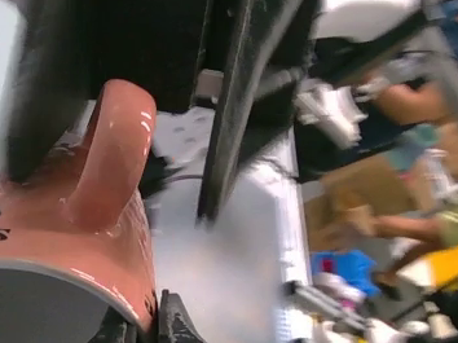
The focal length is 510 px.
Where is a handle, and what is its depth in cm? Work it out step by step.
Position in the image: (120, 126)
Opposite edges: (89, 231), (135, 85)
Apparent size = √((135 - 89)² + (231 - 85)²) = 153 px
Physical size ≈ 3.7 cm
Distance = focal length · physical size / apparent size = 510 · 3.7 / 153 = 12.3 cm
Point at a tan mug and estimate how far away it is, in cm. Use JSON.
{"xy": [14, 284], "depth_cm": 16.2}
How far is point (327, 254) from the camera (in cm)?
243.1
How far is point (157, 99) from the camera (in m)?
0.182
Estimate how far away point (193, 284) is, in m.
0.794
